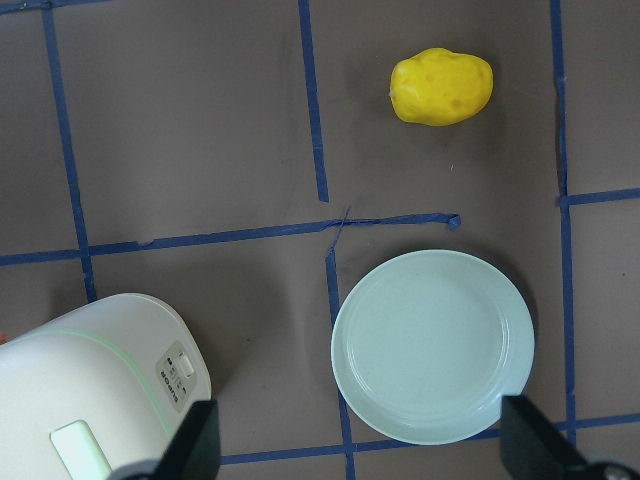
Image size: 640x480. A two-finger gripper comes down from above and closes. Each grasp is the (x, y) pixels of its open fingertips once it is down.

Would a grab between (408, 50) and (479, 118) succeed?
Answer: Yes

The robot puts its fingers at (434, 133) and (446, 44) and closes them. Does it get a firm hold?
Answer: Yes

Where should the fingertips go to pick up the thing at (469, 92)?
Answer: [[437, 137], [441, 39]]

